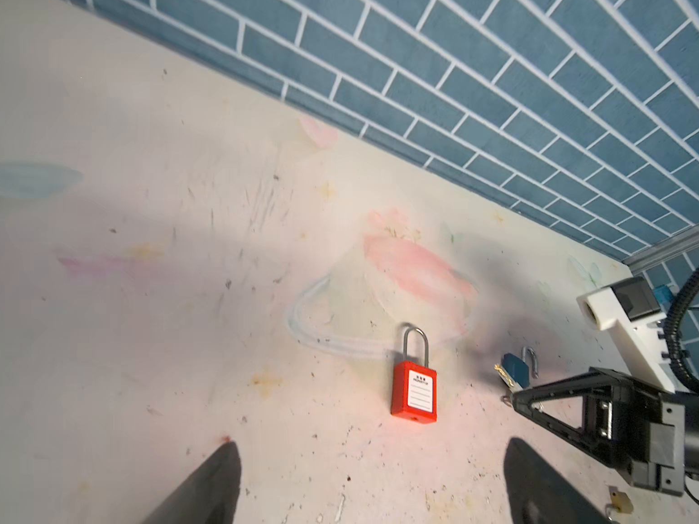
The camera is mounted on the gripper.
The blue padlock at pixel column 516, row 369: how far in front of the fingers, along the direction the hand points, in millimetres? Approximately 220 millimetres
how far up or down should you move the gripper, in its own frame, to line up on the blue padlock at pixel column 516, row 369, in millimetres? Down: 171 millimetres
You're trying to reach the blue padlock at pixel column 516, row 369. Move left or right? Right
